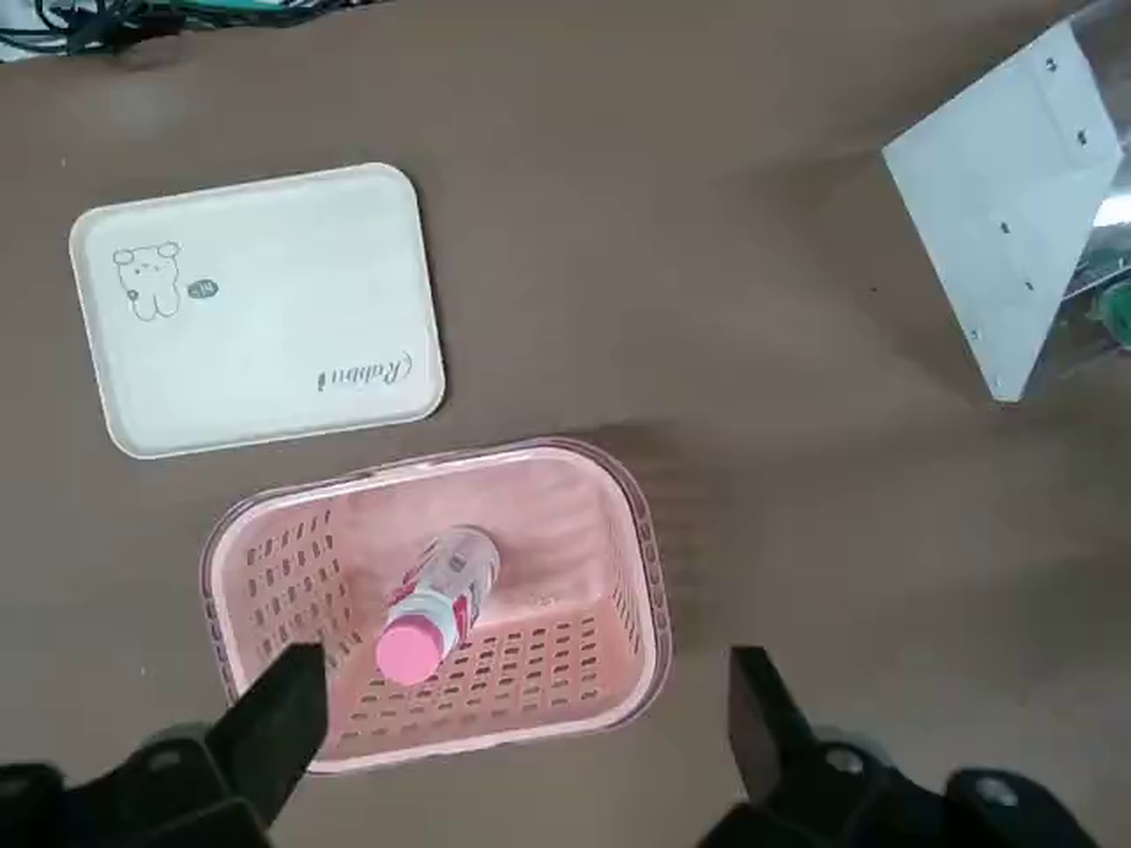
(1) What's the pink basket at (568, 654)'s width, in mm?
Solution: 200 mm.
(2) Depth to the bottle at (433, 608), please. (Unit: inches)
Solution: 17.4 in.
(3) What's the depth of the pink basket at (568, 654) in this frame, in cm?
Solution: 54.5 cm.
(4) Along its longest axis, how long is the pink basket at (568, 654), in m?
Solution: 0.296 m.
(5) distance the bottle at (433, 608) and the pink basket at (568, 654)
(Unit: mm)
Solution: 148 mm.
